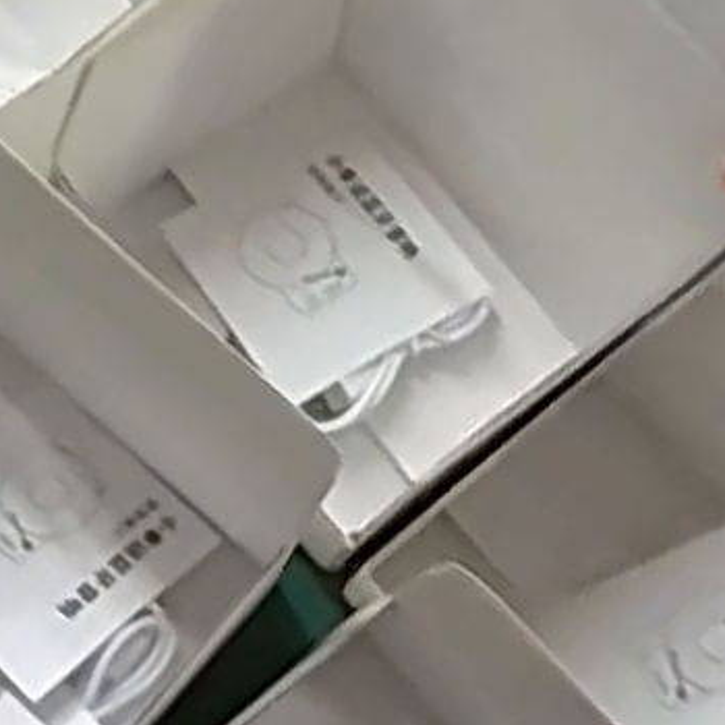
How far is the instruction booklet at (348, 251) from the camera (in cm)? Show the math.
Endpoints: (256, 149), (407, 360)
True span: about 8.6 cm
Span in pixels = sqrt((407 - 256)^2 + (360 - 149)^2) = 259 px
Focal length: about 1440 px
Depth = focal length * true span / span in pixels = 1440 * 8.6 / 259 = 47.8 cm
